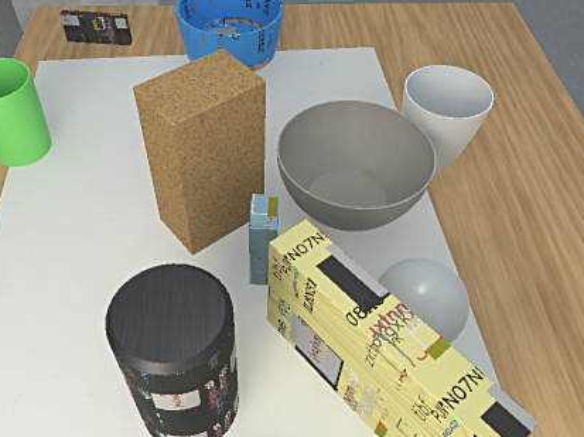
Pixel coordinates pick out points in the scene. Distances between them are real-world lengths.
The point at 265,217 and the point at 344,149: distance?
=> 16 cm
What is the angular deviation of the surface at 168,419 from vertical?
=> 0 degrees
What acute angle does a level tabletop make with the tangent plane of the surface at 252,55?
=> 81 degrees
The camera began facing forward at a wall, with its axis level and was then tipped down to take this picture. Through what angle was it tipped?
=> 49 degrees
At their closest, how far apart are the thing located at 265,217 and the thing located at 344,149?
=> 2 cm
